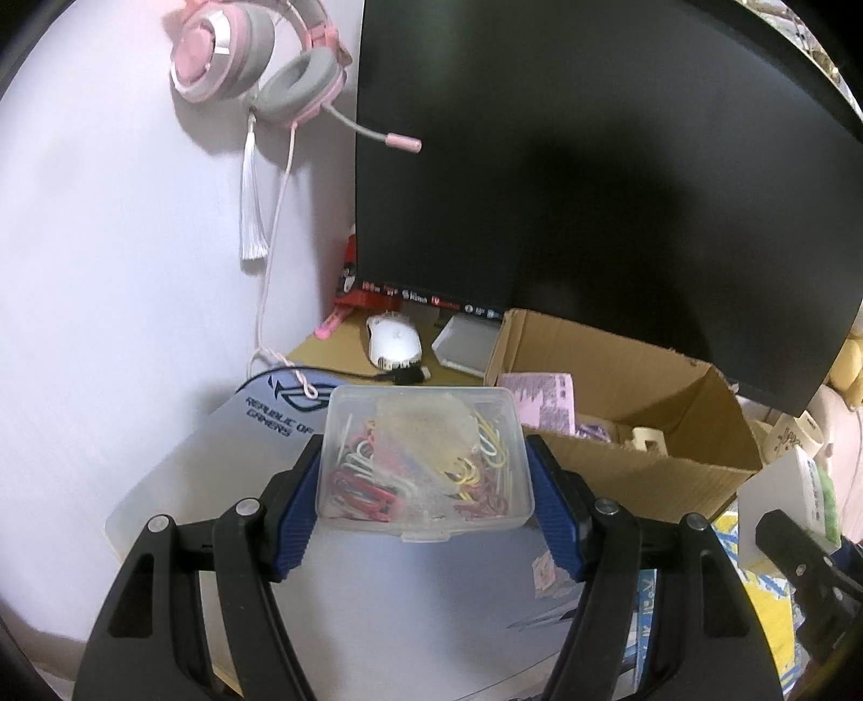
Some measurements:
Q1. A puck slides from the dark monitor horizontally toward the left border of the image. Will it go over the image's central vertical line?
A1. Yes

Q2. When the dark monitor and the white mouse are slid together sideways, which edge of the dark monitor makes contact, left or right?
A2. Left

